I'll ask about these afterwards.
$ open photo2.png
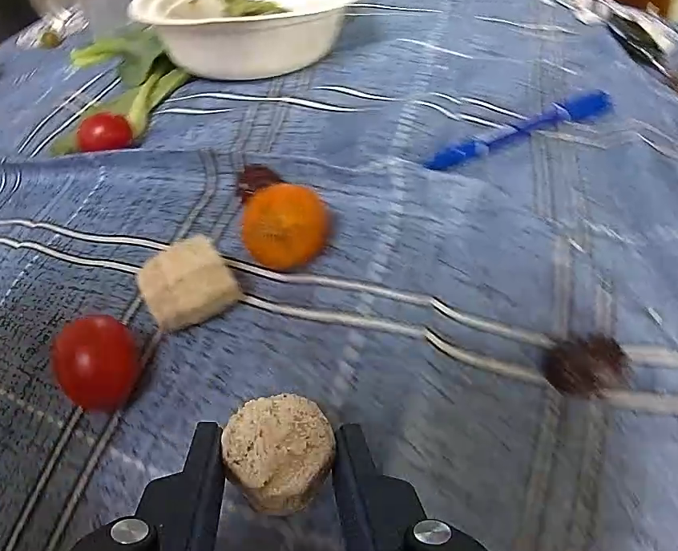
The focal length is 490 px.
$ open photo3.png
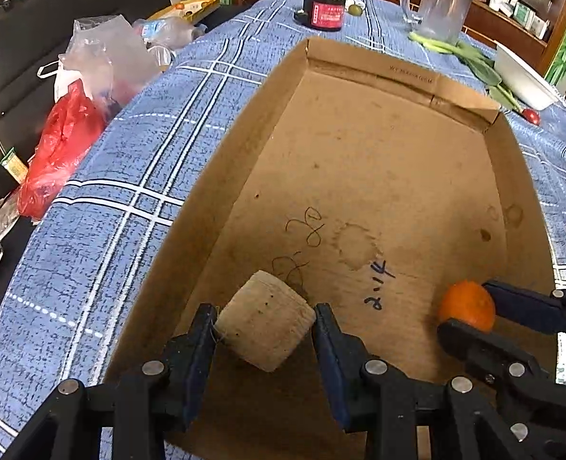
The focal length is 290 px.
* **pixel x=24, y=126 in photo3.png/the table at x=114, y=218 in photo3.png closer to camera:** the table at x=114, y=218 in photo3.png
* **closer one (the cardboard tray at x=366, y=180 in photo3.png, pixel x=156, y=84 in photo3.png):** the cardboard tray at x=366, y=180 in photo3.png
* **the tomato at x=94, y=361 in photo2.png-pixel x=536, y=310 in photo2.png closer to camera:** the tomato at x=94, y=361 in photo2.png
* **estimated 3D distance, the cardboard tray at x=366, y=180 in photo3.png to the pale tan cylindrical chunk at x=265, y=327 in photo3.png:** 4.8 inches
